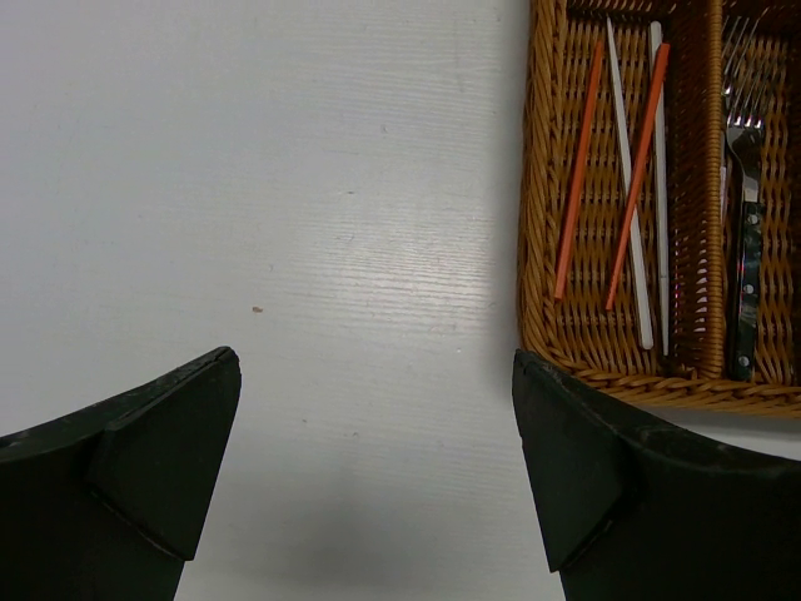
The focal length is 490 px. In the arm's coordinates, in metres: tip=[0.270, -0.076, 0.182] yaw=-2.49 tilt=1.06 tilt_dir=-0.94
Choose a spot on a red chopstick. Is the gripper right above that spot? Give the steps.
Red chopstick: at (660, 68)
Where the gripper would land: (375, 377)
Offset right in the picture ~ 0.191 m
Offset up in the picture ~ 0.206 m
Picture right, in the arm's axes = (cos(yaw), sin(yaw)) = (cos(-2.49), sin(-2.49)) = (-0.795, -0.606)
Picture up, in the arm's axes = (-sin(yaw), cos(yaw)) = (0.606, -0.795)
Move = offset right * picture right + offset up * picture up = 0.191 * (-0.795, -0.606) + 0.206 * (0.606, -0.795) = (-0.027, -0.280) m
Target = tip + move = (0.270, -0.076) + (-0.027, -0.280) = (0.243, -0.356) m
Length of the move = sqrt((-0.027)**2 + (-0.280)**2) = 0.281 m
Lined up (within 0.02 m)? 0.281 >= 0.02, so no
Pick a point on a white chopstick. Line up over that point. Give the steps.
White chopstick: at (641, 287)
Where the gripper would land: (375, 377)
Offset right in the picture ~ 0.169 m
Offset up in the picture ~ 0.056 m
Picture right, in the arm's axes = (cos(yaw), sin(yaw)) = (cos(-2.49), sin(-2.49)) = (-0.795, -0.606)
Picture up, in the arm's axes = (-sin(yaw), cos(yaw)) = (0.606, -0.795)
Move = offset right * picture right + offset up * picture up = 0.169 * (-0.795, -0.606) + 0.056 * (0.606, -0.795) = (-0.100, -0.147) m
Target = tip + move = (0.270, -0.076) + (-0.100, -0.147) = (0.170, -0.223) m
Length of the move = sqrt((-0.100)**2 + (-0.147)**2) = 0.178 m
Lined up before moving (within 0.02 m)? 0.178 >= 0.02, so no
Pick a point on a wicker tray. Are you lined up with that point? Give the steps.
Wicker tray: at (588, 341)
Where the gripper would land: (375, 377)
Offset right in the picture ~ 0.135 m
Offset up in the picture ~ 0.023 m
Picture right, in the arm's axes = (cos(yaw), sin(yaw)) = (cos(-2.49), sin(-2.49)) = (-0.795, -0.606)
Picture up, in the arm's axes = (-sin(yaw), cos(yaw)) = (0.606, -0.795)
Move = offset right * picture right + offset up * picture up = 0.135 * (-0.795, -0.606) + 0.023 * (0.606, -0.795) = (-0.093, -0.100) m
Target = tip + move = (0.270, -0.076) + (-0.093, -0.100) = (0.177, -0.176) m
Length of the move = sqrt((-0.093)**2 + (-0.100)**2) = 0.137 m
Lined up (within 0.02 m)? 0.137 >= 0.02, so no
